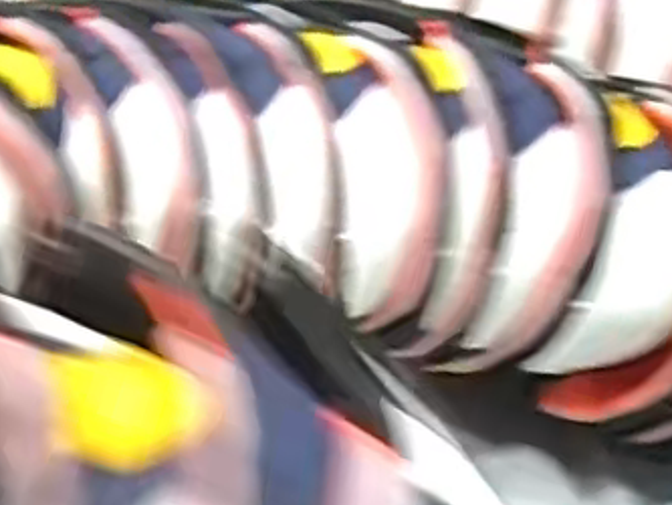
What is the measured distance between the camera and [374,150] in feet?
1.481

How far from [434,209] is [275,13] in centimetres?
10.9

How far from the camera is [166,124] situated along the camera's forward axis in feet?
1.485

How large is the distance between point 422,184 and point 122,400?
0.785 feet

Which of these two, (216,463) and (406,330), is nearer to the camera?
(216,463)

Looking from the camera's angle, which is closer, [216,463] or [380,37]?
[216,463]

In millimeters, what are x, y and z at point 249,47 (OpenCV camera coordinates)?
(-37, -86, 465)

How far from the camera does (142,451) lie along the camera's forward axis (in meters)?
0.227

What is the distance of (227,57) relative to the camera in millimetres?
461

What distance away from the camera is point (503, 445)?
0.523m

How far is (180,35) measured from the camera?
1.523ft

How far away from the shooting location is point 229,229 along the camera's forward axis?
451mm

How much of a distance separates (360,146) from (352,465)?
0.238m

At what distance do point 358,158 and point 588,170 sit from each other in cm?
9.1

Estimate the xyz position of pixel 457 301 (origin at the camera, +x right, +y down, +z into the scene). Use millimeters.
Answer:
(50, 20, 470)

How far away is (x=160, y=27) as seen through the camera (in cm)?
46.9

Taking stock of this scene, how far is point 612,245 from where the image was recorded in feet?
1.453

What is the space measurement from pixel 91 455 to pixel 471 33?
296 millimetres

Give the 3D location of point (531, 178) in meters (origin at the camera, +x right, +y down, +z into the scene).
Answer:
(0.077, -0.029, 0.446)

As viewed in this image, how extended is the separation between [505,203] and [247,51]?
0.403ft

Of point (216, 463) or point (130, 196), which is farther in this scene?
point (130, 196)
